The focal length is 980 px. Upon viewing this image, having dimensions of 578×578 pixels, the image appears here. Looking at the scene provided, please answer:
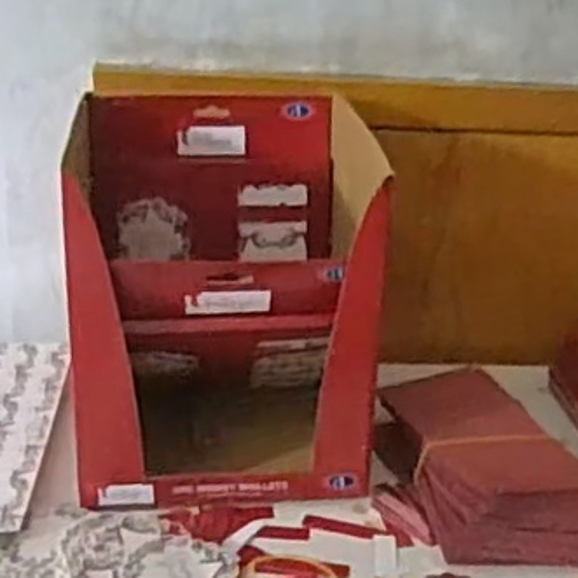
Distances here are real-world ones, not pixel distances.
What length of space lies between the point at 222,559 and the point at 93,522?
90mm

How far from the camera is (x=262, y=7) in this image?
32.59 inches

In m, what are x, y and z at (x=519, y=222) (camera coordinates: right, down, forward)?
(0.217, -0.062, 0.910)

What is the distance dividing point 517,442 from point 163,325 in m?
0.266

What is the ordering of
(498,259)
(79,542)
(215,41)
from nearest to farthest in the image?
(79,542) → (215,41) → (498,259)

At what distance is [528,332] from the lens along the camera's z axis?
3.113ft

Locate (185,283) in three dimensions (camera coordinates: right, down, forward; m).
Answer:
(-0.066, -0.003, 0.639)

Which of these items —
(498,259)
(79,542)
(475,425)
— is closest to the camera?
(79,542)

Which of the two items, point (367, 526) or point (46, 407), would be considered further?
point (46, 407)

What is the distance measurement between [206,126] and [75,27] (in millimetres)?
137

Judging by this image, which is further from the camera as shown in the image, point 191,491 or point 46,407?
point 46,407

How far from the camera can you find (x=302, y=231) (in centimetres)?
85.4

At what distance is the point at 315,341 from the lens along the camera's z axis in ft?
2.272

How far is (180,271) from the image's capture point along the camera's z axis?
0.638 meters

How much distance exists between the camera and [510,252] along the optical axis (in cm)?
92.1

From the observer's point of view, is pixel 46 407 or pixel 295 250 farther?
pixel 295 250

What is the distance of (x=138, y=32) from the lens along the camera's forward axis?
0.831m

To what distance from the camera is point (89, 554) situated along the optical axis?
2.037ft

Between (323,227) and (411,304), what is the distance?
134 millimetres

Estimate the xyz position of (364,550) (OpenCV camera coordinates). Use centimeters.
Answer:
(5.0, 17.5, 65.3)

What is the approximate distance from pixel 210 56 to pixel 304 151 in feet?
0.379

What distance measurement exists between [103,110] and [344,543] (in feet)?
1.291

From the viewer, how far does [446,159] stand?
87.4cm
